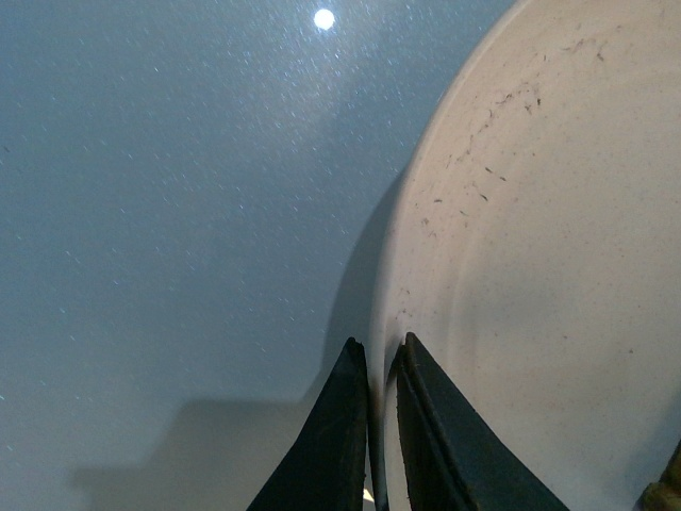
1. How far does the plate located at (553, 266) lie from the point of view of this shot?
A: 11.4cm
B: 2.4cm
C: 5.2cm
A: 11.4cm
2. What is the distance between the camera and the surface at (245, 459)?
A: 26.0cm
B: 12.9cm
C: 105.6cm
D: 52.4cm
B: 12.9cm
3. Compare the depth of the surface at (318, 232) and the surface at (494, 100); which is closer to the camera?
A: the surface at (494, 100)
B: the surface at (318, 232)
A: the surface at (494, 100)
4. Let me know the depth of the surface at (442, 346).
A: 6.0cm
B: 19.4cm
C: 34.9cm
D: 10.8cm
D: 10.8cm
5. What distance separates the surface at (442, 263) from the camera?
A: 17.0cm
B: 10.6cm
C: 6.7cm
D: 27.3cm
B: 10.6cm
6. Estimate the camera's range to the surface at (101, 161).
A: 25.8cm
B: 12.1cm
B: 12.1cm
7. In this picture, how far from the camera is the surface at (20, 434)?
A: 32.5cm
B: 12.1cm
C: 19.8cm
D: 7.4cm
B: 12.1cm
